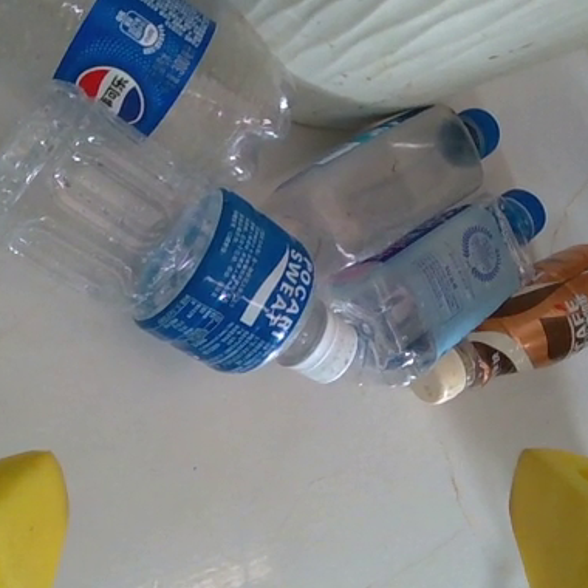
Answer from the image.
Q: Were the wrist camera rolled upside down about its lens axis, would the copper-brown bottle located at column 556, row 311 show up to the left or right of the Pocari Sweat bottle located at column 214, row 280?
A: left
Q: From the camera's view, the copper-brown bottle located at column 556, row 311 is not on which side of the Pocari Sweat bottle located at column 214, row 280: right or left?
A: left
Q: If you crop this photo from the bottom edge upward, is the copper-brown bottle located at column 556, row 311 the last of the two to be cut away, compared with the Pepsi bottle located at column 132, row 42?
A: no
